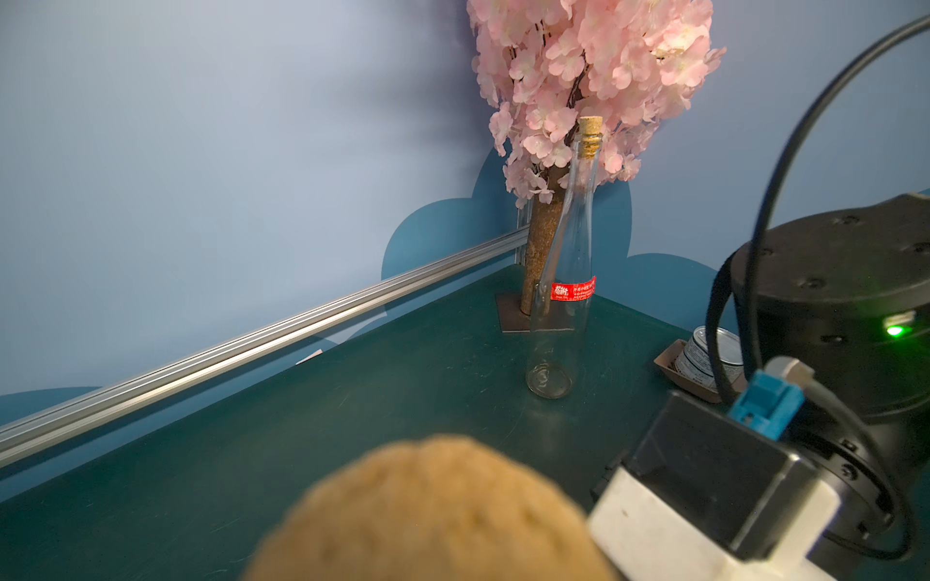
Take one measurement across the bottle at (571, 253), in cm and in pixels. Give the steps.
True size ≈ 33.9 cm
Opposite edges: (544, 397), (598, 117)
Apparent size = √((598 - 544)² + (397 - 117)²) = 285 px
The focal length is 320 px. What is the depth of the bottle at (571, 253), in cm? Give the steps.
Distance = focal length × true size / apparent size = 320 × 33.9 / 285 = 38.1 cm
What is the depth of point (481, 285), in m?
0.763
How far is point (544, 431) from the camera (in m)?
0.439
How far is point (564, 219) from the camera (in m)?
0.376
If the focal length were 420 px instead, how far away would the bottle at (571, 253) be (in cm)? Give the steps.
Distance = focal length × true size / apparent size = 420 × 33.9 / 285 = 50.0 cm
